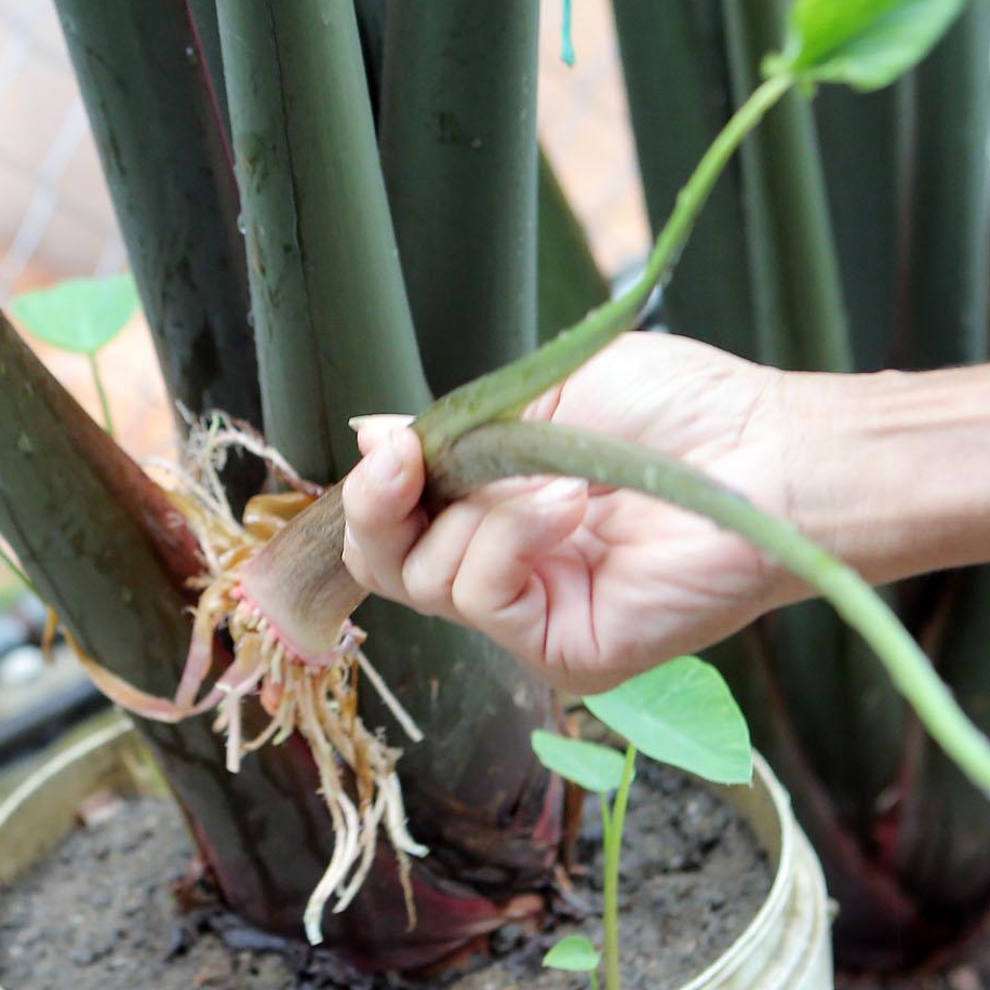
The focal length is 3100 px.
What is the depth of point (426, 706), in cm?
99.1
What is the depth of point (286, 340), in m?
0.924
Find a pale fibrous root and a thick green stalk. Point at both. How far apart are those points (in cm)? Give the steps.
Pale fibrous root: pixel (278, 666), depth ≈ 94.4 cm
Thick green stalk: pixel (665, 50), depth ≈ 116.9 cm
Gap in the image plane ≈ 25.2 cm
Depth gap = 116.9 - 94.4 = 22.5 cm
Straight-line distance = sqrt(gap in the image plane^2 + depth gap^2) = sqrt(25.2^2 + 22.5^2) = 33.8 cm
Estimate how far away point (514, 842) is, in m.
1.038
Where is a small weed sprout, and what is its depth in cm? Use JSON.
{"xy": [660, 734], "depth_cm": 91.9}
